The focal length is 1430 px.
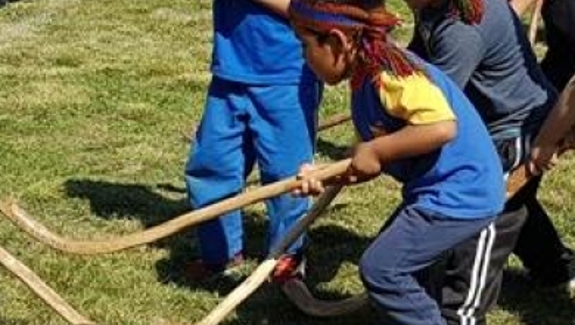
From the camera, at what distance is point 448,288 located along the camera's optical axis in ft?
15.8

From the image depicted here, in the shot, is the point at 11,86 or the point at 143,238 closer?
the point at 143,238

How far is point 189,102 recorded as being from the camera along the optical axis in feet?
25.8

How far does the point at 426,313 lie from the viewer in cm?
438

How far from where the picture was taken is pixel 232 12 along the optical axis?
512 cm

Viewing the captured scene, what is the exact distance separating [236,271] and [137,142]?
6.01ft

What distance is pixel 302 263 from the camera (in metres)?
5.32

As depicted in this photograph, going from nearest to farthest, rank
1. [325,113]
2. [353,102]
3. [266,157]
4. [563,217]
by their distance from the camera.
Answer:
[353,102] → [266,157] → [563,217] → [325,113]

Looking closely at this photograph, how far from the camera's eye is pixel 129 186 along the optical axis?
6551 millimetres

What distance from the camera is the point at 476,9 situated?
440cm

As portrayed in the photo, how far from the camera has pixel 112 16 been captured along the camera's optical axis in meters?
9.69

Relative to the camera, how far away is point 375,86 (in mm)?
4180

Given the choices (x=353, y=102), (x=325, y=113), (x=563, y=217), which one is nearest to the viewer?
(x=353, y=102)

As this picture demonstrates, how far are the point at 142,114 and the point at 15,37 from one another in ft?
6.11

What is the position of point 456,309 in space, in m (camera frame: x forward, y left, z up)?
(4.82, -0.57, -0.49)

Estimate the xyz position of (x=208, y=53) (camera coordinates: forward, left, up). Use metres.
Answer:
(8.93, 0.49, 0.68)

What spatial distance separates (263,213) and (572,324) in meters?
1.66

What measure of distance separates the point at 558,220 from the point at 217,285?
1600mm

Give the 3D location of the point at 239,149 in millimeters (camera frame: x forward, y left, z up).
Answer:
(5246, 176, 46)

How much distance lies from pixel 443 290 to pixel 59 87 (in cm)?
382

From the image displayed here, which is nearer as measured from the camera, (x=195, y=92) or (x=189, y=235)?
(x=189, y=235)

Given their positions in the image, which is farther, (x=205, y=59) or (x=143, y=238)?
(x=205, y=59)

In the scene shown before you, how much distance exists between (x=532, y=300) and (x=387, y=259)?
118cm
